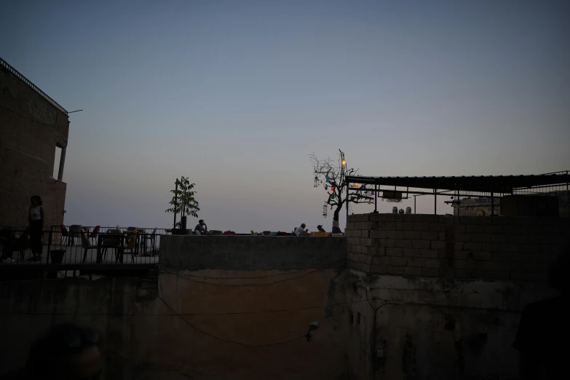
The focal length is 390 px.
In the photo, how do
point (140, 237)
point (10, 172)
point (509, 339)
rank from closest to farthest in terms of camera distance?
point (509, 339) < point (140, 237) < point (10, 172)

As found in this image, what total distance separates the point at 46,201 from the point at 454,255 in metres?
19.3

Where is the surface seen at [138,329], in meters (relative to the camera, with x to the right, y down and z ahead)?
(-3.78, 3.60, 10.00)

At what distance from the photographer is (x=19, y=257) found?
12.1 m

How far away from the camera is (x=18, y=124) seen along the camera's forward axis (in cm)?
1745

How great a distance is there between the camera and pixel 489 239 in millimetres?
8289

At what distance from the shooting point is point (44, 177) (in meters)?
19.5

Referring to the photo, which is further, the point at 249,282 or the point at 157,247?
the point at 157,247

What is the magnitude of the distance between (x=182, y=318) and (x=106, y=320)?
6.42 ft

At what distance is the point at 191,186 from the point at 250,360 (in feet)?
50.0

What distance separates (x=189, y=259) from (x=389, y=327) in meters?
5.25

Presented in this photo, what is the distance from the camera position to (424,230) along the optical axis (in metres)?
8.58

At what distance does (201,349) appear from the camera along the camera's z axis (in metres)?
9.95

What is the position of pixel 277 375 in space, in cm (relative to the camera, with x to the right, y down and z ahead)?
(-19, 474, 988)

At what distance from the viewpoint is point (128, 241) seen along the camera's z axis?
12.5 metres

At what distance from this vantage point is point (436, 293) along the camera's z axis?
8320 mm

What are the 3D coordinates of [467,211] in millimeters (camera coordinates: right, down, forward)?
(9639, 1133, 20422)

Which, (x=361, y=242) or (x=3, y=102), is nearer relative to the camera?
(x=361, y=242)

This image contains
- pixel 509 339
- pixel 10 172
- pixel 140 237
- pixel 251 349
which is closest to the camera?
pixel 509 339

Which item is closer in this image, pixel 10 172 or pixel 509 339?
pixel 509 339

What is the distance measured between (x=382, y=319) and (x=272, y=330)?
3.03m

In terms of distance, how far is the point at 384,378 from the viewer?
827cm

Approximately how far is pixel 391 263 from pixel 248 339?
165 inches
